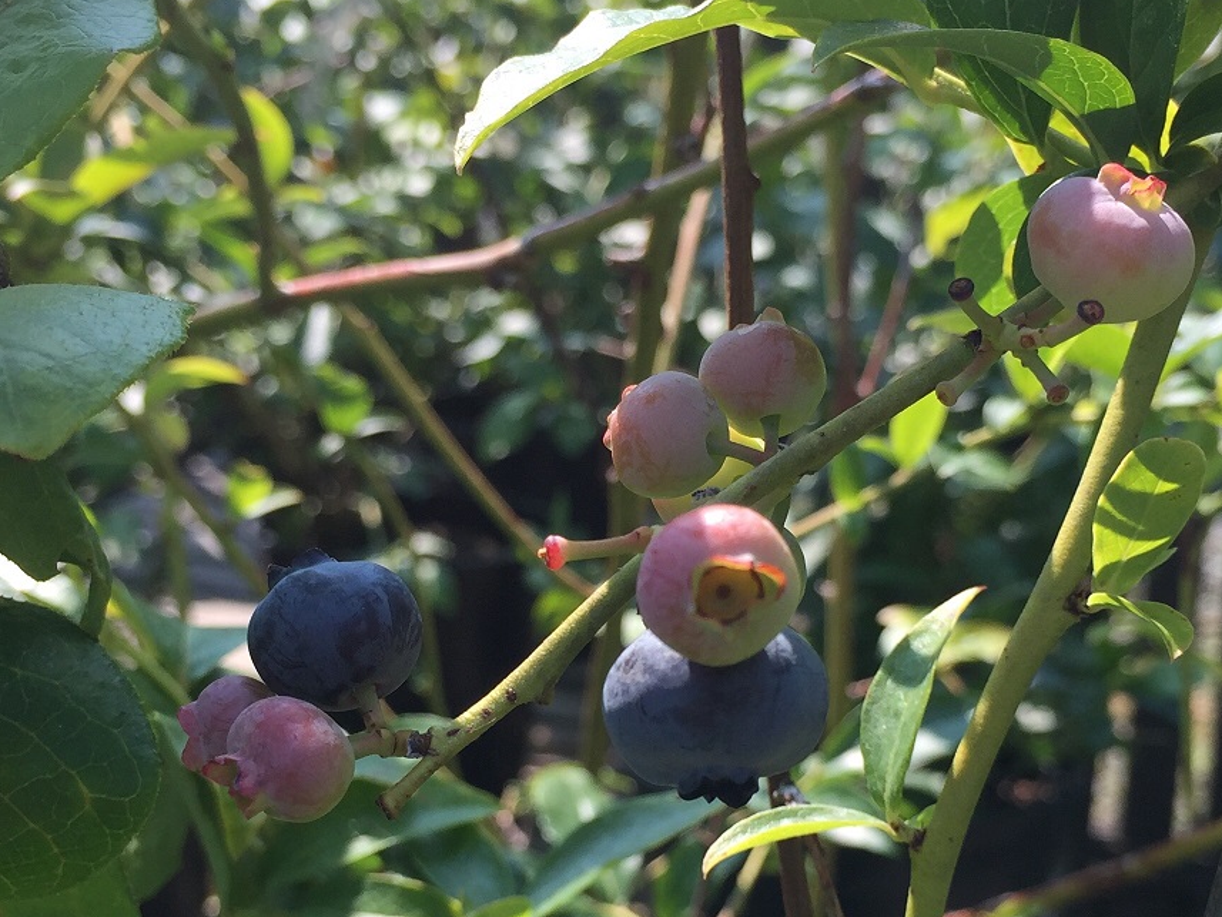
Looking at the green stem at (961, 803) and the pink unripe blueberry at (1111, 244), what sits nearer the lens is the pink unripe blueberry.
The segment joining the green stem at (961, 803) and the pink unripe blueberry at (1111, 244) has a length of 2.0 inches.
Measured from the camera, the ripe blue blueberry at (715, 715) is 6.7 inches away.
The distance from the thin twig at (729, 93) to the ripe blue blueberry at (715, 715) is 2.2 inches.
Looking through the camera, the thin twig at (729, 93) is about 7.5 inches away.
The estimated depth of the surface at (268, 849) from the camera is 9.8 inches.
